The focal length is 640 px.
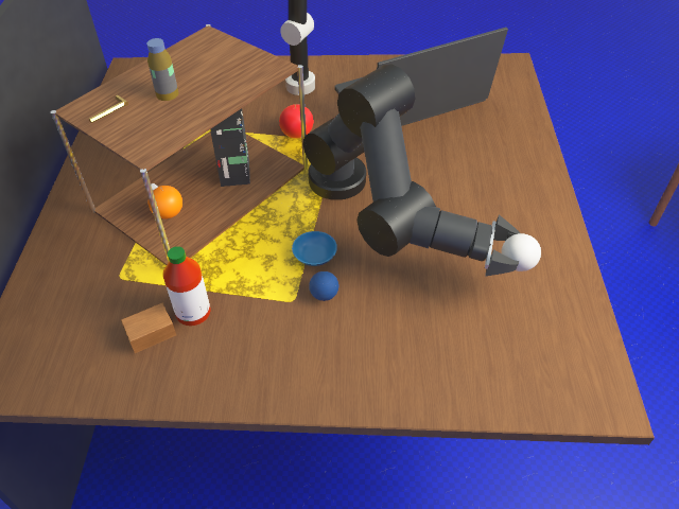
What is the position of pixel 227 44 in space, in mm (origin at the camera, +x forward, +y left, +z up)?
(1352, 239, 449)

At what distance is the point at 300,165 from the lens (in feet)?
4.876

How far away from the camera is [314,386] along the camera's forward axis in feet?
3.638

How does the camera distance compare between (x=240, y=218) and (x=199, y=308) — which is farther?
(x=240, y=218)

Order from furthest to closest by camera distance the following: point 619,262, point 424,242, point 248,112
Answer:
point 619,262 > point 248,112 > point 424,242

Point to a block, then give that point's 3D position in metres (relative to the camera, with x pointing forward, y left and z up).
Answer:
[149, 328], at (1.141, 0.345, -0.134)

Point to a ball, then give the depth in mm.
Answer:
(522, 250), 1125 mm

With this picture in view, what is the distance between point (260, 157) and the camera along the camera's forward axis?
1508 millimetres

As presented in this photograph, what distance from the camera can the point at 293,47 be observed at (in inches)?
62.91

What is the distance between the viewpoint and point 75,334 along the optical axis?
3.872ft

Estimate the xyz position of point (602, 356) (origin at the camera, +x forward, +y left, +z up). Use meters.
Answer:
(1.151, -0.458, -0.179)

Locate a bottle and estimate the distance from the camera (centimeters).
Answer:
(186, 287), 111.1 centimeters

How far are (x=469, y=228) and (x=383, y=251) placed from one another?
157 mm

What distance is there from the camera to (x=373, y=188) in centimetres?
117.0

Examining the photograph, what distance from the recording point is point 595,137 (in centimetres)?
266.6

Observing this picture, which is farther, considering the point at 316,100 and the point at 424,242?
the point at 316,100

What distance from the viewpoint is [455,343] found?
1169 mm

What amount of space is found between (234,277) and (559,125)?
192.1 cm

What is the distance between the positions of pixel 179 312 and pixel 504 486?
1.033 m

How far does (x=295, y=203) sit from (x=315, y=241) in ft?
0.438
